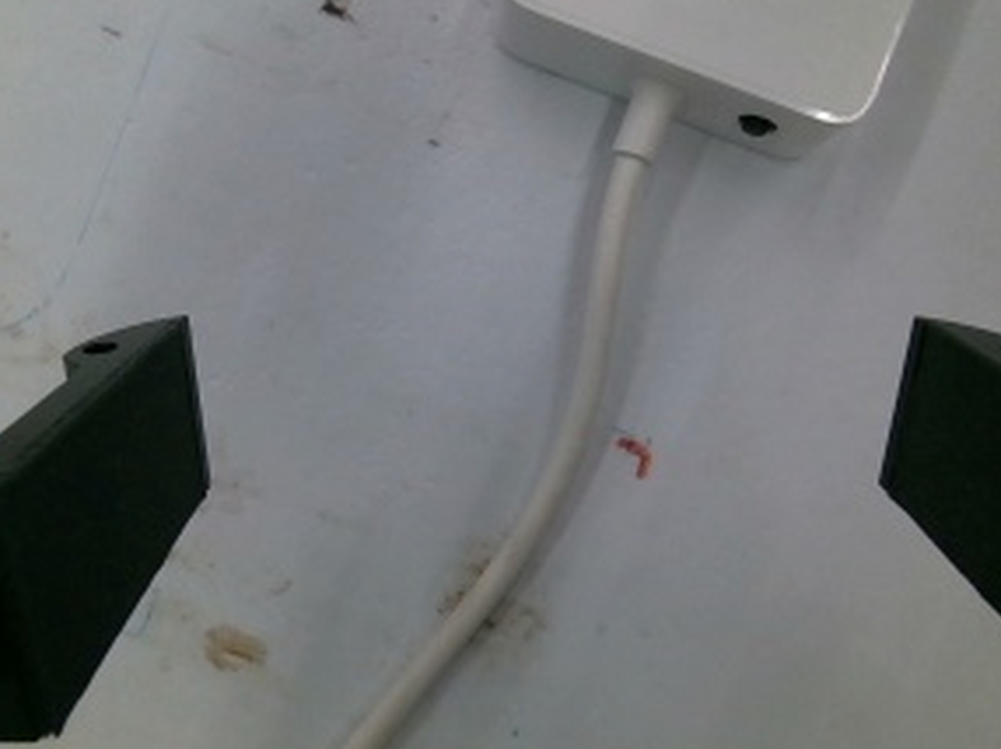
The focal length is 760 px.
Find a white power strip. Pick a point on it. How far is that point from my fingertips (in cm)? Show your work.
Where the fingertips would meet: pixel (545, 382), depth ≈ 11.2 cm
White power strip: pixel (747, 12), depth ≈ 16.1 cm
Forward = object depth − fingertip depth = 16.1 − 11.2 = 4.9 cm
Right of the fingertips ≈ 4.8 cm
Down from the fingertips ≈ -7.6 cm
Distance = √(forward² + right² + down²) = √(4.9² + 4.8² + (-7.6)²) = 10.2 cm
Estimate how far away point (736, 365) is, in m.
0.188
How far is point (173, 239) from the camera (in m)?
0.192
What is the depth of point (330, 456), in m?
0.189
